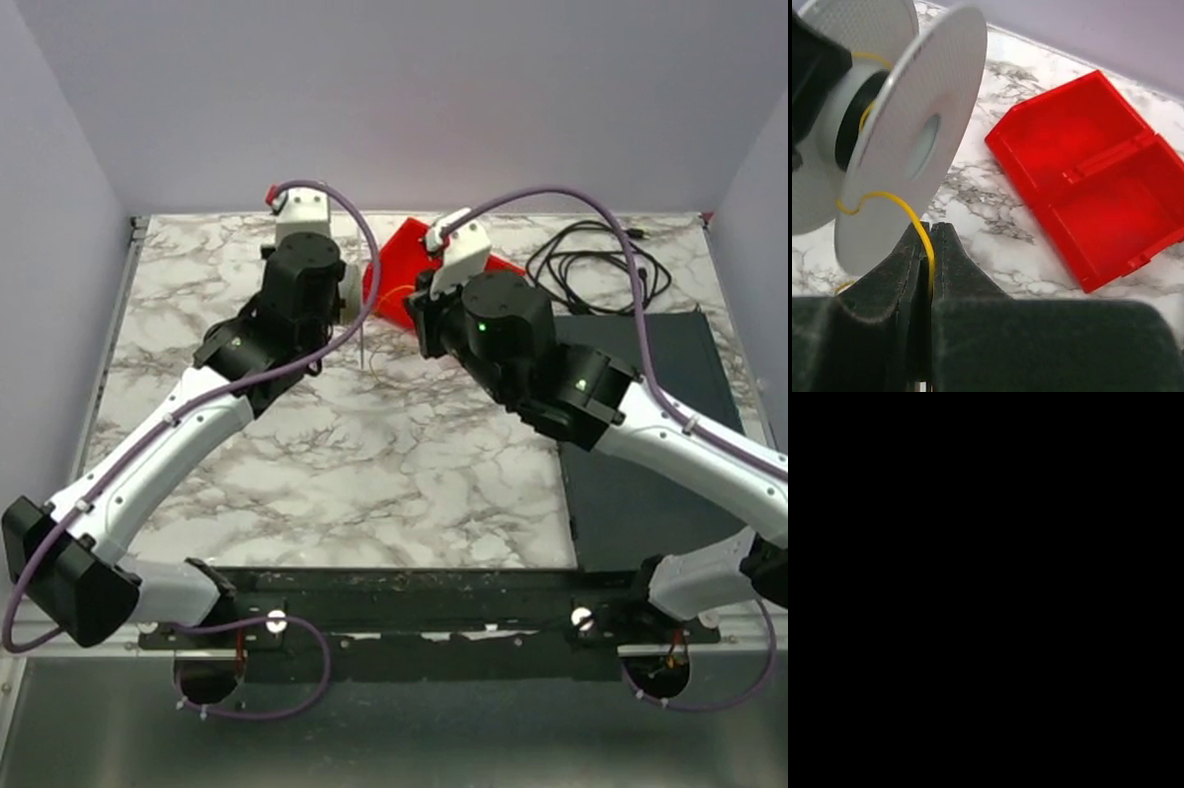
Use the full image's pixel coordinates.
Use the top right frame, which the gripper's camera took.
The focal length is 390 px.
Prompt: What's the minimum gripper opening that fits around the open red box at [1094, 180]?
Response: 186 millimetres

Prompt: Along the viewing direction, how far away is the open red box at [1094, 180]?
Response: 484 millimetres

